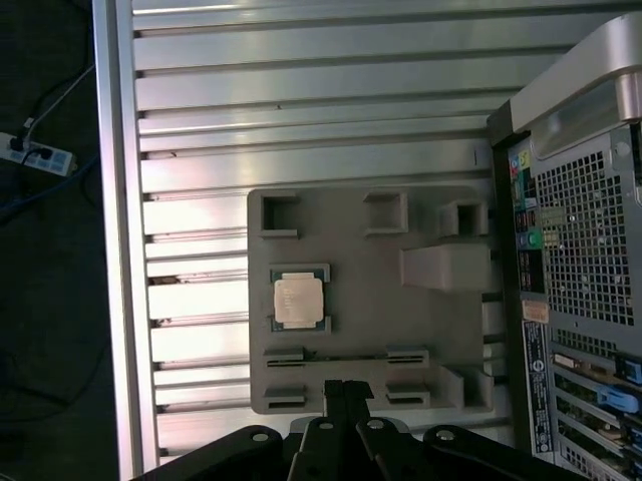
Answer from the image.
the tray at (x=371, y=332) depth estimate - 36.8 centimeters
depth reading for the cpu at (x=299, y=299) - 35.2 centimeters
deeper object, the point at (x=270, y=123) vs the point at (x=90, y=162) - The point at (x=90, y=162)
distance camera to the point at (x=567, y=349) - 31.5 centimeters
the point at (x=146, y=127) observed depth - 37.7 centimeters
